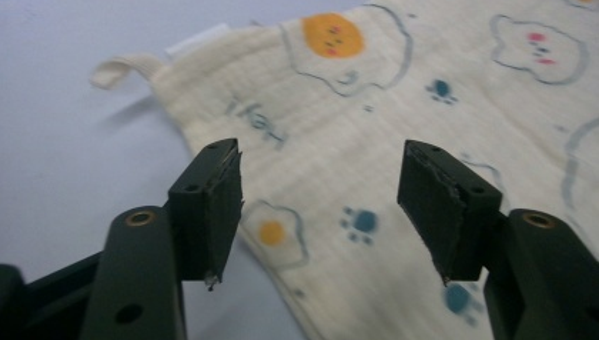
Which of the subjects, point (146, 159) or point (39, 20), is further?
point (39, 20)

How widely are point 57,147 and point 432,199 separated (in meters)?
0.160

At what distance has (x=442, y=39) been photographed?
179 millimetres

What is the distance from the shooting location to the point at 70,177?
0.444 ft

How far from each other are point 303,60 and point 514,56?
0.397 ft

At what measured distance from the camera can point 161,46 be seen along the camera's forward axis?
0.173 metres

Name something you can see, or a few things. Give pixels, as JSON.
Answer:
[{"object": "cloth", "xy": [398, 142]}]

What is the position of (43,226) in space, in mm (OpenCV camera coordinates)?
(-104, 23, 125)

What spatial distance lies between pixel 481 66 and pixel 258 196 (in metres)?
0.141

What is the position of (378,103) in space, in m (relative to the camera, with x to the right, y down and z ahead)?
(0.040, -0.034, 0.158)

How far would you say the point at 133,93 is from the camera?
158 mm

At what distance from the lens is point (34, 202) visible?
0.426ft

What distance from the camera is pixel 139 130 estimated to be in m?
0.148

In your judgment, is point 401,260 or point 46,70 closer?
point 401,260

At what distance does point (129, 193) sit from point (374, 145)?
0.112 m

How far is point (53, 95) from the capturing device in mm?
155

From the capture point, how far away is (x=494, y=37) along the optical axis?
180mm
